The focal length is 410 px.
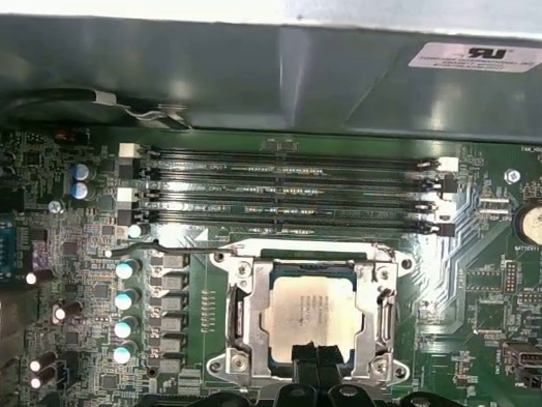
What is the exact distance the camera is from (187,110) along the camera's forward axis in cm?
18.4

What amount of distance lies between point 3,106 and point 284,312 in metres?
0.14

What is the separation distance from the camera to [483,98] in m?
0.13

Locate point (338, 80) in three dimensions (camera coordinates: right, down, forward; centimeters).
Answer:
(2.0, -3.6, 11.9)

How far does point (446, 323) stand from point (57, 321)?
19.8cm

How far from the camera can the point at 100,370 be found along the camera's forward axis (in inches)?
8.34

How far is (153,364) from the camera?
210 millimetres

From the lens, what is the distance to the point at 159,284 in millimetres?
209

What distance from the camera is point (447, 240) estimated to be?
8.07 inches

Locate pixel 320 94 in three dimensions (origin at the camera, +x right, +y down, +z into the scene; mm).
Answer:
(17, -37, 138)

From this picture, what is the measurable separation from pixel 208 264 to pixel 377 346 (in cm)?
9.5

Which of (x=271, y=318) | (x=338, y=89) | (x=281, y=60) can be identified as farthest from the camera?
(x=271, y=318)

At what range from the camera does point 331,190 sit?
0.20 metres

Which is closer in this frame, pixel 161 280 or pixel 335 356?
pixel 335 356

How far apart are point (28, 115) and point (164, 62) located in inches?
4.17

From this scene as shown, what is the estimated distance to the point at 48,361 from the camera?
20.6 centimetres

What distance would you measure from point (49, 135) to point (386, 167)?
0.559 feet

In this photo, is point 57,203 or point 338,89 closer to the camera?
point 338,89

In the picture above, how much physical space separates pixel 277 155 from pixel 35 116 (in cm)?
11.4

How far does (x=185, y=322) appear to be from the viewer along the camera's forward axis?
0.21 m

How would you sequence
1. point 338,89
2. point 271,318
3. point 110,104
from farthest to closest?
point 271,318
point 110,104
point 338,89

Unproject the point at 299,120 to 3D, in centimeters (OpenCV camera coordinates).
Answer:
(1.3, -3.6, 18.1)

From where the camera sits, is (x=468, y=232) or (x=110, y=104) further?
(x=468, y=232)
